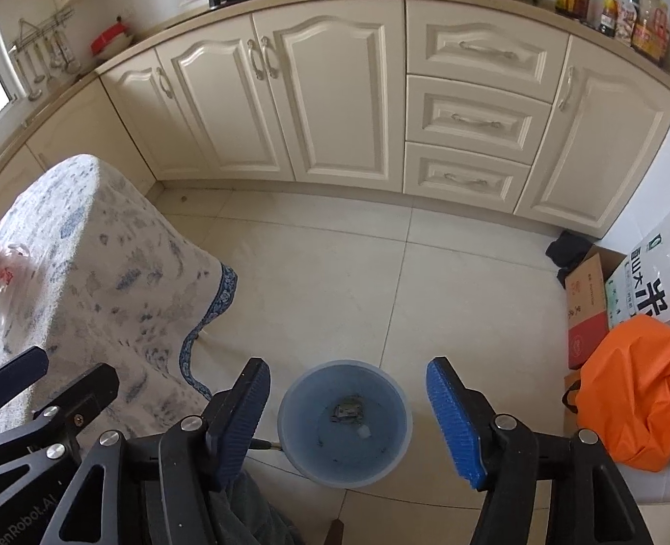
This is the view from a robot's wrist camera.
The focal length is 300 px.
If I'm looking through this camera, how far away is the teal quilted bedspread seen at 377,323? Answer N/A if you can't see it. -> N/A
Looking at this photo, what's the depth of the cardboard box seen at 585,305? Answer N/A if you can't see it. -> 0.670m
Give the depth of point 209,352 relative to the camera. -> 0.884m
